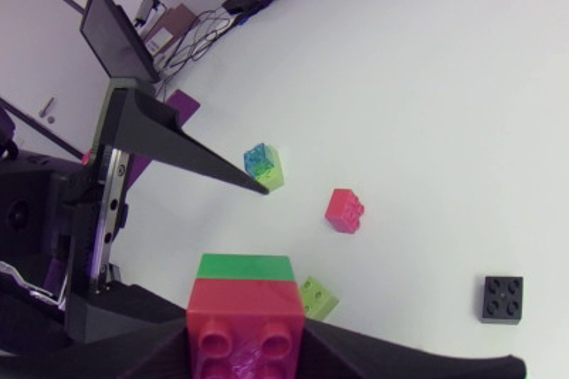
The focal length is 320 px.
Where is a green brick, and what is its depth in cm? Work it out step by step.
Position in the image: (243, 266)
Edge pixels: (199, 266), (291, 267)
Size in pixels = √((291 − 199)² + (267 − 266)²) = 92 px
Physical size ≈ 3.2 cm
Depth = focal length × physical size / size in pixels = 320 × 3.2 / 92 = 11.1 cm
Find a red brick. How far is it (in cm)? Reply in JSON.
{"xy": [243, 351], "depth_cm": 9.1}
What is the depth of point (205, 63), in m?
0.836
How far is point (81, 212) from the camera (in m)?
0.157
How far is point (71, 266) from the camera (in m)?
0.160
